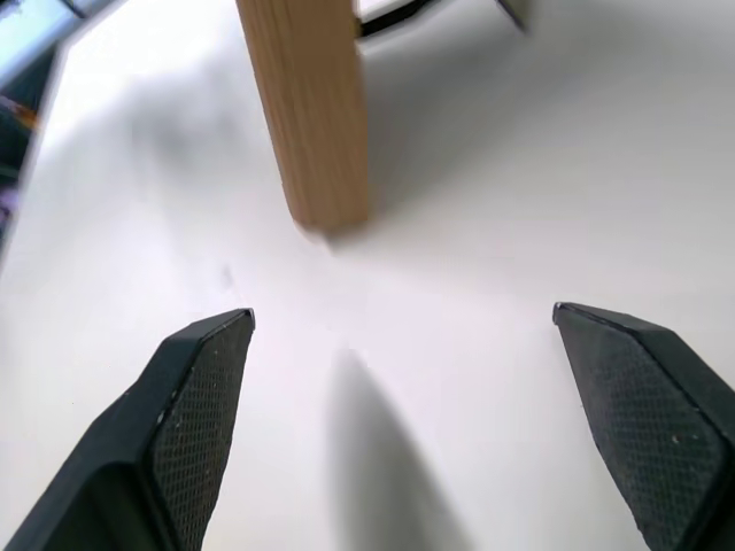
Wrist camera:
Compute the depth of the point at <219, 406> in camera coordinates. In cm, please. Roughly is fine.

about 8 cm

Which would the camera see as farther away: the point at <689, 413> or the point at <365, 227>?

the point at <365, 227>

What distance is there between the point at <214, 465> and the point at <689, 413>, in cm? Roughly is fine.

about 7 cm

